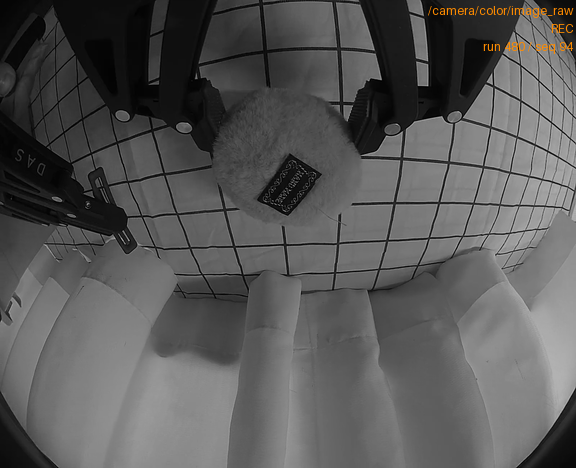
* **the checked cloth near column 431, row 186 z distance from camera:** 155 millimeters.
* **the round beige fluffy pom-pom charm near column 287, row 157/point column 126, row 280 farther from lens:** Point column 126, row 280.
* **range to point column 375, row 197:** 165 millimeters.
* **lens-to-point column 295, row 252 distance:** 202 millimeters.
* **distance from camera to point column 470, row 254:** 187 millimeters.
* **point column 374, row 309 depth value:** 207 millimeters.
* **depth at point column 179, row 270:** 224 millimeters.
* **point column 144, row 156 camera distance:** 148 millimeters.
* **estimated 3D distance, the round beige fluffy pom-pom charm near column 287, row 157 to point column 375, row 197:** 104 millimeters.
